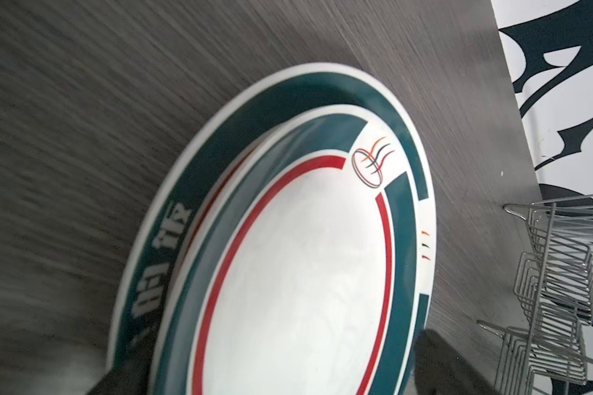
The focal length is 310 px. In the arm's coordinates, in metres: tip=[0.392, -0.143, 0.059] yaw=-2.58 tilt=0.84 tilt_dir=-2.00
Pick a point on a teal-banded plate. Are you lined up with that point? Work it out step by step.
Teal-banded plate: pixel (282, 264)
Going straight down, the gripper lands at: (228, 314)
Offset right in the image ≈ 0.027 m
Offset up in the image ≈ 0.013 m
Image right, in the arm's axes = (cos(yaw), sin(yaw)) = (cos(-2.58), sin(-2.58)) = (-0.846, -0.533)
Image up, in the arm's axes = (-sin(yaw), cos(yaw)) = (0.533, -0.846)
Move = offset right · image right + offset up · image up = 0.027 · (-0.846, -0.533) + 0.013 · (0.533, -0.846) = (-0.016, -0.025) m
New position = tip + move = (0.392, -0.143) + (-0.016, -0.025) = (0.376, -0.168) m
Distance to move = √((-0.016)² + (-0.025)²) = 0.030 m
Lined up (within 0.02 m)? 0.030 ≥ 0.02, so no
